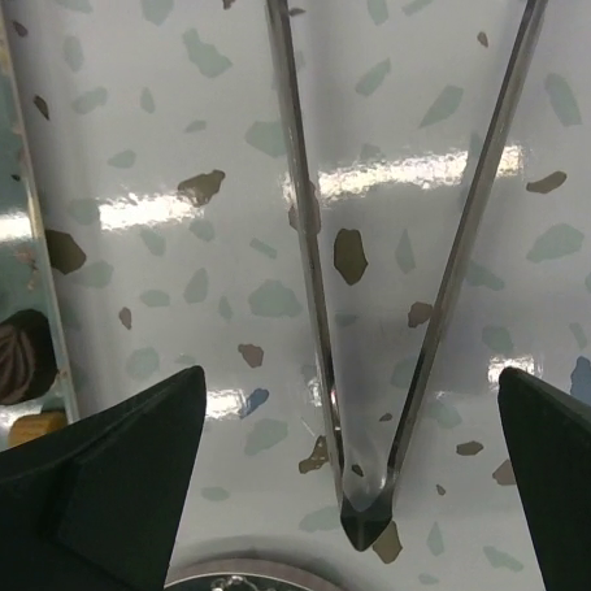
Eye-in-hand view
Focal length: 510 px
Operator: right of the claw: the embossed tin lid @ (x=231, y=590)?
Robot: nope
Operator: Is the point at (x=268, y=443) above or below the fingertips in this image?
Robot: below
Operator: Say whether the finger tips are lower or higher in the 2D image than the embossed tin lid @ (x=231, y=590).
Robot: higher
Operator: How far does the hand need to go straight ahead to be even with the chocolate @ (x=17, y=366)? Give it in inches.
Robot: 0.9 inches
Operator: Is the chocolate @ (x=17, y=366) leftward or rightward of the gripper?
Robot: left
